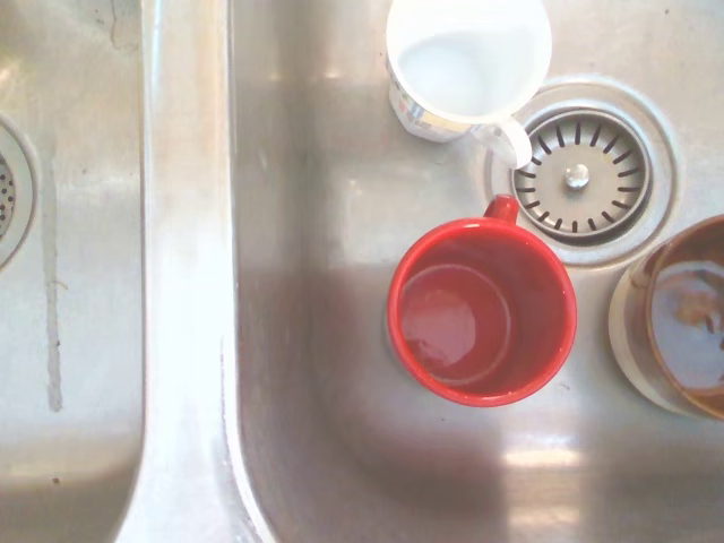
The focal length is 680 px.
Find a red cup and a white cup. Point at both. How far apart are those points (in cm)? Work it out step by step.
Red cup: at (480, 311), depth ≈ 43.0 cm
White cup: at (466, 58), depth ≈ 41.1 cm
Offset in the image plane ≈ 15.5 cm
Depth offset = 43.0 - 41.1 = 1.9 cm
Total distance = √(offset in the image plane² + depth offset²) = √(15.5² + 1.9²) = 15.6 cm
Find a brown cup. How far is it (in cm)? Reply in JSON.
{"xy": [680, 316], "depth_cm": 43.3}
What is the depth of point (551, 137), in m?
0.441
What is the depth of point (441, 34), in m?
0.406
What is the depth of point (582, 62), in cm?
44.4
